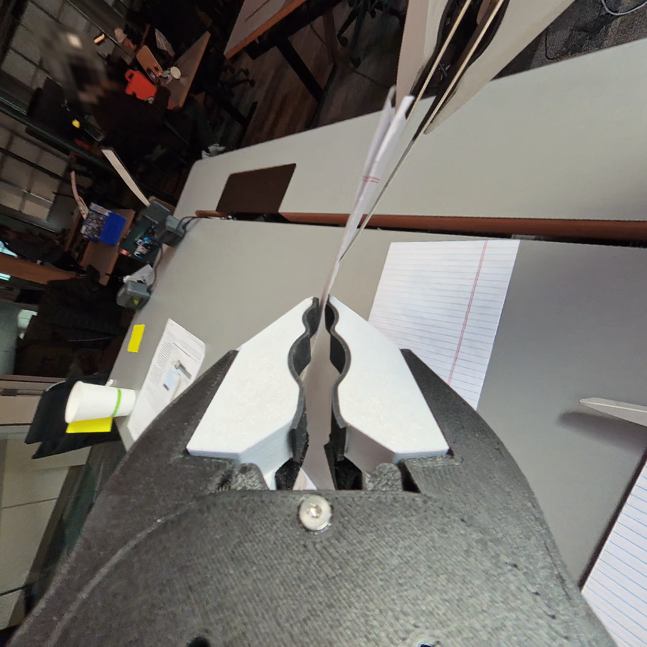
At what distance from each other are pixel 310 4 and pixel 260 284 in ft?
5.926

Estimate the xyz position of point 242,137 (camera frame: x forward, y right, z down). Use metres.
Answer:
(3.092, -0.923, -2.121)

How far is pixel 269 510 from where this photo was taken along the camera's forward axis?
5.0 centimetres

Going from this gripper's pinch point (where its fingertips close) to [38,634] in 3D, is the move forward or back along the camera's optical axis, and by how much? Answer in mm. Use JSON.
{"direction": "back", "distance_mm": 112}

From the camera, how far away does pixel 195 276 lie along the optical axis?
628 mm

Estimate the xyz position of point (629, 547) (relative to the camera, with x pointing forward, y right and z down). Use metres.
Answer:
(0.163, 0.184, 0.135)

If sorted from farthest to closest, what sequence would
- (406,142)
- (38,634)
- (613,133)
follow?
(406,142)
(613,133)
(38,634)

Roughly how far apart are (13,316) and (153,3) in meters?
5.118

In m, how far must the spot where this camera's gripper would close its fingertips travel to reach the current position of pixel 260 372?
0.075

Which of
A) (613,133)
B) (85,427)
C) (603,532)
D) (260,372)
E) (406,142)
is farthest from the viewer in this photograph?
(85,427)

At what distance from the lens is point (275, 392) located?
8.0 cm

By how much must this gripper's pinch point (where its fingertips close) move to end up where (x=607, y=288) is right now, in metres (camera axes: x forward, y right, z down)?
(0.047, 0.209, -0.011)

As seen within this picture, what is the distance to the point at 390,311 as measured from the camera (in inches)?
11.95

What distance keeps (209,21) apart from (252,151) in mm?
5002

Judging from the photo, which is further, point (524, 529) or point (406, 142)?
point (406, 142)

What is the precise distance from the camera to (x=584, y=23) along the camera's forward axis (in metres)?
1.188

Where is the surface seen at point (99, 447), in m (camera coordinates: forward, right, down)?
(3.222, -2.658, 1.474)

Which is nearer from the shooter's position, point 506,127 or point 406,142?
point 506,127

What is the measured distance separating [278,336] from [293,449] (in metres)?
0.042

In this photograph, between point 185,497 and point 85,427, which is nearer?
point 185,497

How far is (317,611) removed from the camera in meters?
0.040

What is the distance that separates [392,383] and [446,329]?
0.672 ft

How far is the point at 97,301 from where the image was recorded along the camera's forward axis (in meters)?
2.649

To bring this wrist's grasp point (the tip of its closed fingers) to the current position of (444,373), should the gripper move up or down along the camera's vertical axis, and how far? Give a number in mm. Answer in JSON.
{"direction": "down", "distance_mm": 61}

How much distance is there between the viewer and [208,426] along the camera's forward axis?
0.231 ft

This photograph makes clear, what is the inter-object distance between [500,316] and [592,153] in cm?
15.2

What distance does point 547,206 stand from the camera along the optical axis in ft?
0.771
